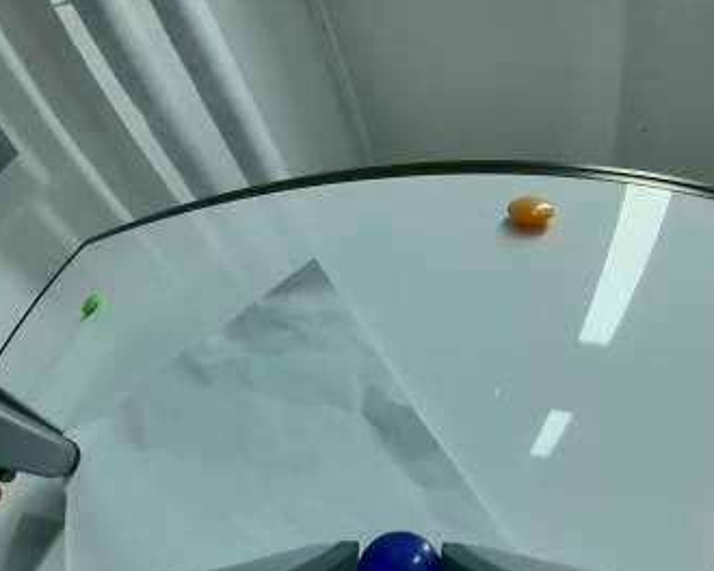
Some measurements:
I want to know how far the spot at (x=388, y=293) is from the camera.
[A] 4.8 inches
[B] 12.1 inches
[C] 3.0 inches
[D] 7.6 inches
[D] 7.6 inches
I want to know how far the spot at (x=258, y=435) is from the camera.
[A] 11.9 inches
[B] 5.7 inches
[B] 5.7 inches
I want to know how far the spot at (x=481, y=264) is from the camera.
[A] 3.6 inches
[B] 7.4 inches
[B] 7.4 inches
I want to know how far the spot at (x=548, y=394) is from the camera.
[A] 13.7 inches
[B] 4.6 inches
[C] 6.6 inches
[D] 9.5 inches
[B] 4.6 inches
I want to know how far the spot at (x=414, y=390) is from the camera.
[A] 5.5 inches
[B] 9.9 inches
[A] 5.5 inches
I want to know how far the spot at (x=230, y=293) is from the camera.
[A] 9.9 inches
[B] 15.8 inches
[A] 9.9 inches
